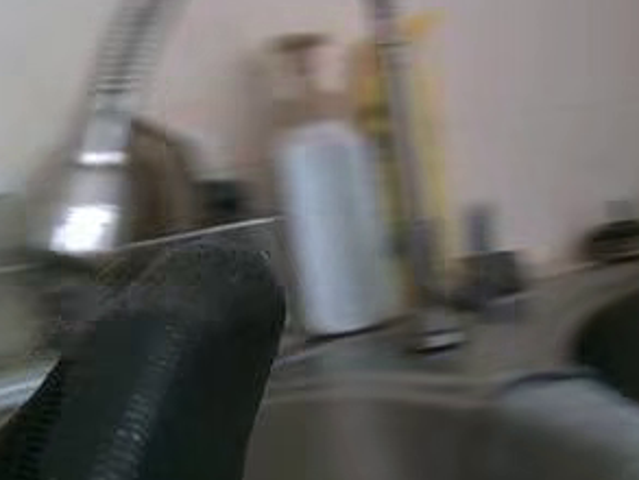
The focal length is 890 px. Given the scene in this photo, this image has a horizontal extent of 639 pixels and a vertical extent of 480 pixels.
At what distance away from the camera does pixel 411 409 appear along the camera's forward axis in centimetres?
43.4

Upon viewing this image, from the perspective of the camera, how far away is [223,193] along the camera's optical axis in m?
0.520

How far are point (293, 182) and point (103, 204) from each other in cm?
22.2

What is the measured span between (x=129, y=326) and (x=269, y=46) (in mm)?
496

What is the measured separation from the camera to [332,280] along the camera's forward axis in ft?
1.735

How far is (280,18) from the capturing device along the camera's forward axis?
56.1 cm

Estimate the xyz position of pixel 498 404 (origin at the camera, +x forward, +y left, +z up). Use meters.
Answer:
(0.401, -0.081, -0.075)

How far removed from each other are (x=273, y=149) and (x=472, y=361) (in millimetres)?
172

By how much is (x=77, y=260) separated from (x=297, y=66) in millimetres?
264

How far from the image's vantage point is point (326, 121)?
525 millimetres

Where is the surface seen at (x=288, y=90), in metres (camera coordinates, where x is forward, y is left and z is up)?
(0.537, 0.017, 0.090)

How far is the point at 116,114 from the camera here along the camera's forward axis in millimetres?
324

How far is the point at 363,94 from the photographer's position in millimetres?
527

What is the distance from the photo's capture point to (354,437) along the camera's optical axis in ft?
1.459

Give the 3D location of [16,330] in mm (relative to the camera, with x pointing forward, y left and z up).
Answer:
(478, 150, -44)

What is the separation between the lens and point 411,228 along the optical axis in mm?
494
